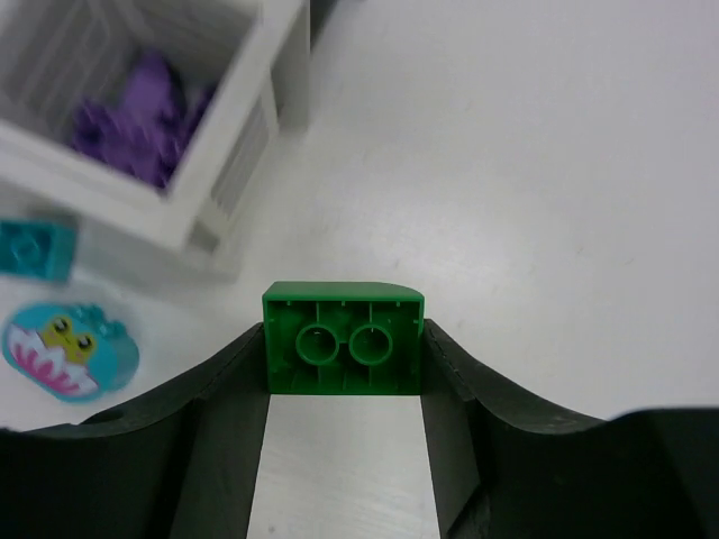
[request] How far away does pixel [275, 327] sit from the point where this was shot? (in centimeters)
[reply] Approximately 13.5cm
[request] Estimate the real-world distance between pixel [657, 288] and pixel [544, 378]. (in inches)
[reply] Approximately 4.2in
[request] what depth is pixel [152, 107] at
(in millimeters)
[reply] Approximately 219mm
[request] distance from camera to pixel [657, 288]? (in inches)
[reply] Approximately 12.2in
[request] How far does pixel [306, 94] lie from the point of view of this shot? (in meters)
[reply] Approximately 0.244m
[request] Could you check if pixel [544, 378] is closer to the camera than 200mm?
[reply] No
